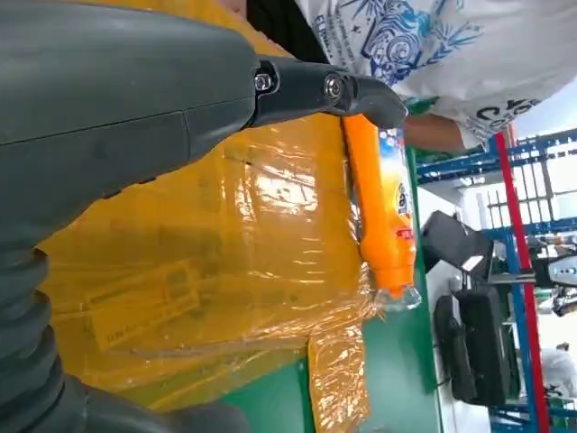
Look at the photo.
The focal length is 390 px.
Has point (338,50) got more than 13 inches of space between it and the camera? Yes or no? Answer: Yes.
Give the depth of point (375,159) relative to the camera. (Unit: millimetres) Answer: 500 millimetres.
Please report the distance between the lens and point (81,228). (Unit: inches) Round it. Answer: 9 inches.
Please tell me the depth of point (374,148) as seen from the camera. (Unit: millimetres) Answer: 501 millimetres.
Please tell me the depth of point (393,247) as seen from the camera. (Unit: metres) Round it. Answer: 0.49 metres.
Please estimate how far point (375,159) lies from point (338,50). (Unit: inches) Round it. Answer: 10 inches.
